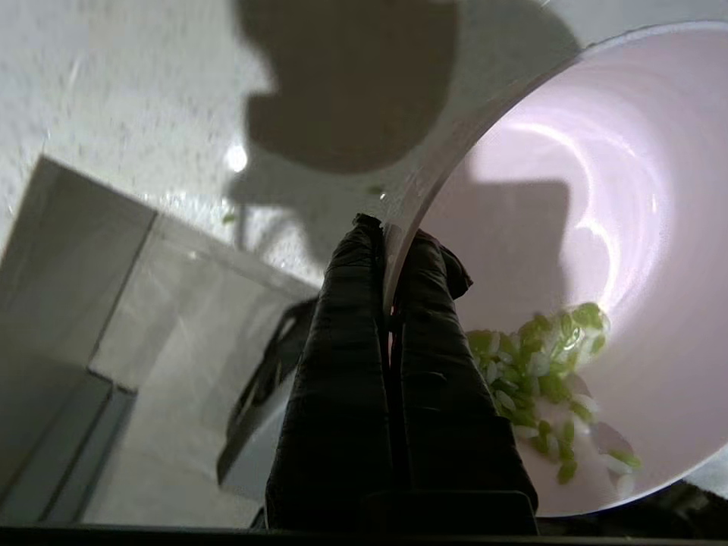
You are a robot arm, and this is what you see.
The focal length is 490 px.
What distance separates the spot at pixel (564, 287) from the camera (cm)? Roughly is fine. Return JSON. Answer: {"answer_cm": 17}
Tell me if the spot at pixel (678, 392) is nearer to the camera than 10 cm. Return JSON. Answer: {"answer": false}
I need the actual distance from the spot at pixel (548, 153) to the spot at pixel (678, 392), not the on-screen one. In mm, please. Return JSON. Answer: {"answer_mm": 82}
